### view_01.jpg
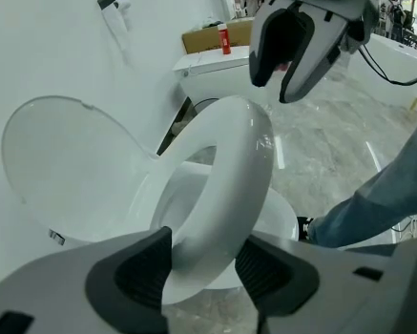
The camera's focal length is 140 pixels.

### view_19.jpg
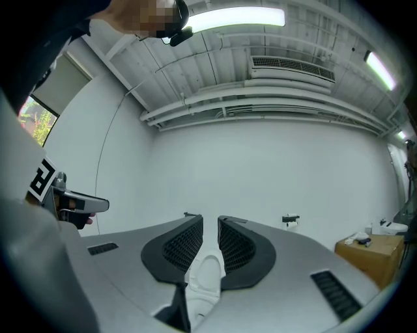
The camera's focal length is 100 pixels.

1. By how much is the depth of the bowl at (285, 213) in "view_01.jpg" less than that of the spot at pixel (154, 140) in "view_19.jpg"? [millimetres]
1531 mm.
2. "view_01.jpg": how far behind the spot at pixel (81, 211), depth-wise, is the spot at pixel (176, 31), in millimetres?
770 mm.
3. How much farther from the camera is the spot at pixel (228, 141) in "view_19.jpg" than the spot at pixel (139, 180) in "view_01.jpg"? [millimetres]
929 mm.
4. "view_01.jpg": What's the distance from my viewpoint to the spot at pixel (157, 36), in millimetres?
865 mm.
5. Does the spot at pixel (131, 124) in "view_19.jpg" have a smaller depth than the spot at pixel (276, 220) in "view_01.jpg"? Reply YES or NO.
NO.
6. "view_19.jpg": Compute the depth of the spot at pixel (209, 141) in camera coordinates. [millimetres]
1468 mm.
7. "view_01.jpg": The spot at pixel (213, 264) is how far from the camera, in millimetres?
76 mm.
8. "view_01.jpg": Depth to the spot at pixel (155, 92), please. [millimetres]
955 mm.
